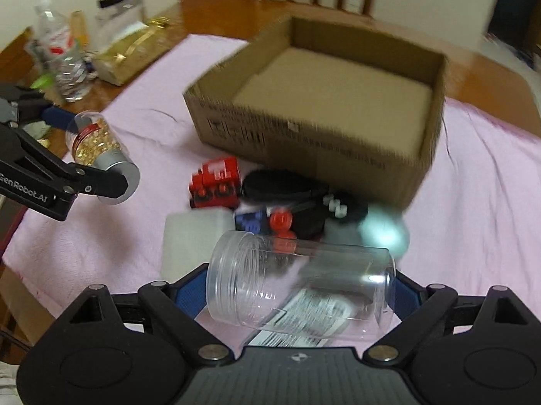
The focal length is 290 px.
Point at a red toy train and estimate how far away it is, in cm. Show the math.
Position in the image: (216, 185)
Endpoints: (190, 181), (241, 183)
Size in the image = sqrt((241 - 190)^2 + (183 - 181)^2) = 51 px
Actual size: about 5.1 cm
Depth = focal length * actual size / size in the image = 290 * 5.1 / 51 = 29.0 cm
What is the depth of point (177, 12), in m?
0.582
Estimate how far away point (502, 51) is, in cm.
213.9
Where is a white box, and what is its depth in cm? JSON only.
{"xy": [193, 243], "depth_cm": 21.9}
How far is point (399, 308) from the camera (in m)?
0.113
